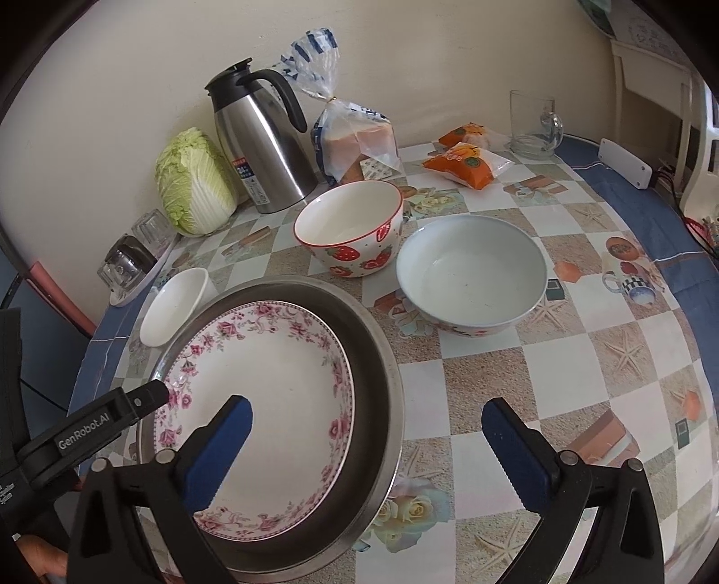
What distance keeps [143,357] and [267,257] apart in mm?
258

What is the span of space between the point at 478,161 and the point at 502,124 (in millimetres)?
244

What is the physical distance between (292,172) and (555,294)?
41.5 centimetres

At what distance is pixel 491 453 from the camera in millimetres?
156

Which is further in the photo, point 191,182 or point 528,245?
point 191,182

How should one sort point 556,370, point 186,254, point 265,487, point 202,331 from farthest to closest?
point 186,254 → point 202,331 → point 556,370 → point 265,487

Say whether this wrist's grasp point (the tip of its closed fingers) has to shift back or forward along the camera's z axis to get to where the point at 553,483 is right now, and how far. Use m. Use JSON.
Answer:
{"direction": "back", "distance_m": 0.075}

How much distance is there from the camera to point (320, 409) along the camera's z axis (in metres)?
0.180

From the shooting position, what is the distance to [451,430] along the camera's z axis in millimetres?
175

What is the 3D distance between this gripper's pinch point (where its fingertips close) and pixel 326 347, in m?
0.063

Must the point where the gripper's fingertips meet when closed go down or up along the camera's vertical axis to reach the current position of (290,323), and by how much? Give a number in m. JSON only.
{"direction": "up", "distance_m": 0.031}

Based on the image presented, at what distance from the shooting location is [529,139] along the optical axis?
353 mm

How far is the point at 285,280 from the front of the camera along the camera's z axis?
0.219 m

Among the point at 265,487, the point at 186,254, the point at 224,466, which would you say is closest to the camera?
the point at 224,466

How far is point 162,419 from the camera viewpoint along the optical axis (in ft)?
0.580

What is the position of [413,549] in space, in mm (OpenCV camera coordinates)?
(32, 152, 131)

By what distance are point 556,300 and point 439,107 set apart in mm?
432

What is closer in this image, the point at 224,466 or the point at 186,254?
the point at 224,466

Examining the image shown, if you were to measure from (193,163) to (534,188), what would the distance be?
1.751ft

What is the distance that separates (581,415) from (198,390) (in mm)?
311

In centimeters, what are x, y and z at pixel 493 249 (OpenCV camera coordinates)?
(11.0, -5.7, 21.2)

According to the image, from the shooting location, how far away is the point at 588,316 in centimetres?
18.5

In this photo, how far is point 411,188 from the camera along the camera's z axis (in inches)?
14.18

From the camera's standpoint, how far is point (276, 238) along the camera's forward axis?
1.234ft

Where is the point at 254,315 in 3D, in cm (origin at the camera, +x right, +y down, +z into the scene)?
(-9.1, -0.1, 21.7)

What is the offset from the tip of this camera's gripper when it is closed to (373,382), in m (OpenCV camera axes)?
(0.004, 0.001, 0.025)
